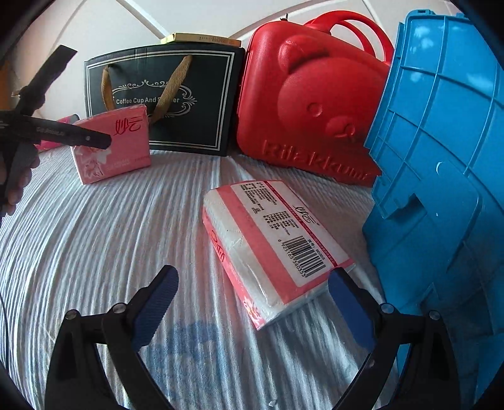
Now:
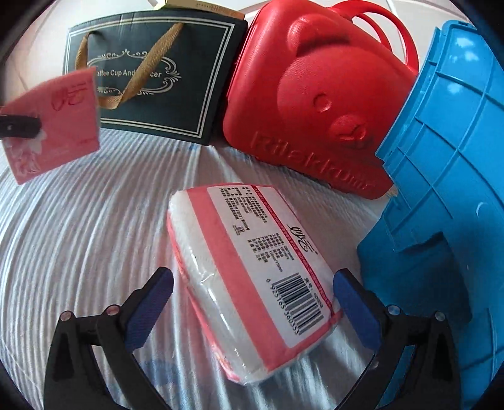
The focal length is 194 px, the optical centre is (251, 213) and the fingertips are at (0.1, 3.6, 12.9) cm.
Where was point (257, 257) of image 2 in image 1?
[271, 226]
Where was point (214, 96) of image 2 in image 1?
[227, 115]
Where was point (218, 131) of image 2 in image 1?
[233, 143]
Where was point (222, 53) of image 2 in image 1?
[228, 78]
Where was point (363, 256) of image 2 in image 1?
[367, 234]
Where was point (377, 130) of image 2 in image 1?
[364, 125]
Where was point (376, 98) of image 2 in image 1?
[360, 98]
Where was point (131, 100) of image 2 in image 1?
[156, 123]
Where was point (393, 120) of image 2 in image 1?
[374, 114]
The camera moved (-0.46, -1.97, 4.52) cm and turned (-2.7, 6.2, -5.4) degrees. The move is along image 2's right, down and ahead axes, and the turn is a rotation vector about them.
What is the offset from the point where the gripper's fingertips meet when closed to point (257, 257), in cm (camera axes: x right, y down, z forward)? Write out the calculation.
In image 1: (271, 226)
Lens distortion: small
With the camera's turn undone = (271, 226) rotated by (2.7, -6.2, 5.4) degrees = (249, 218)
Shift in y = 218 - 257 = -39 px
Pixels from centre = 218 - 213 = 5 px
Depth = (focal length × move down - pixels from centre × move ahead) / shift = (194 × (-1.97) - 5 × 4.52) / (-39) = (-382.18 - 22.6) / (-39) = -404.78 / (-39) = 10.4 cm
Right of the camera = (x - centre x) × depth / focal length = (257 - 251) × 10.4 / 194 = 0.3 cm
Down from the camera = (y - centre y) × depth / focal length = (257 - 213) × 10.4 / 194 = 2.4 cm
From the fingertips = (right, down, depth) - fingertips = (0.3, 2.4, 10.4) - (0.1, 3.6, 12.9) = (0.2, -1.2, -2.5) cm
Between the fingers? no
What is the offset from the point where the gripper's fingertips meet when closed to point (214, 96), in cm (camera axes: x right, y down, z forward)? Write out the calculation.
In image 1: (227, 115)
Lens distortion: too large to triangulate
Estimated depth ≈ 20.6 cm
Right of the camera ≈ -4.6 cm
Down from the camera ≈ -14.5 cm
From the fingertips = (right, down, depth) - fingertips = (-4.6, -14.5, 20.6) - (0.1, 3.6, 12.9) = (-4.7, -18.1, 7.7) cm
Between the fingers? no
